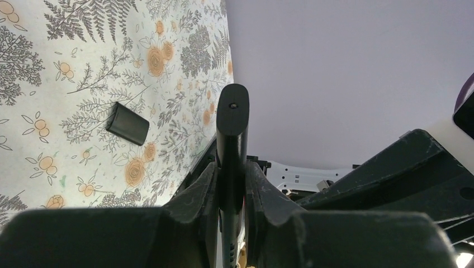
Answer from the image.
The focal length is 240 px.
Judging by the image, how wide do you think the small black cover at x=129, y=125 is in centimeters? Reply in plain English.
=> Something like 3.9cm.
